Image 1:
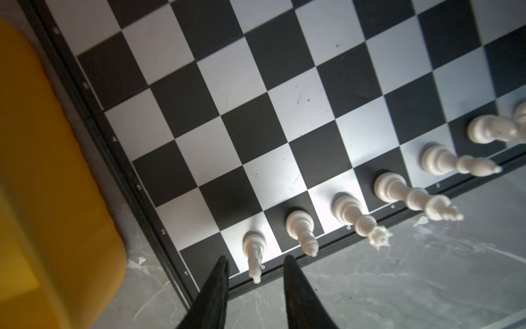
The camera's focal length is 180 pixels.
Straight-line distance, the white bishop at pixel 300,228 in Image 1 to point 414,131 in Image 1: 4.0 inches.
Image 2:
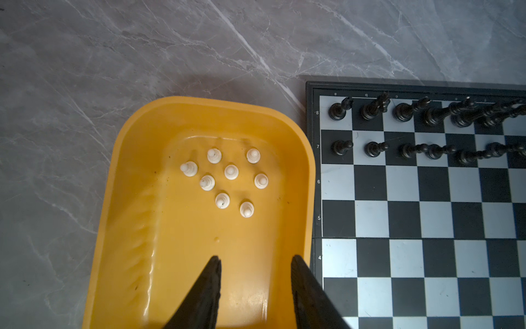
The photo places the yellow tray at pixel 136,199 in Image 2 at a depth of 6.8 inches.
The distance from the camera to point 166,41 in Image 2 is 8.9 inches.
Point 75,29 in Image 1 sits 4.7 inches from the camera.
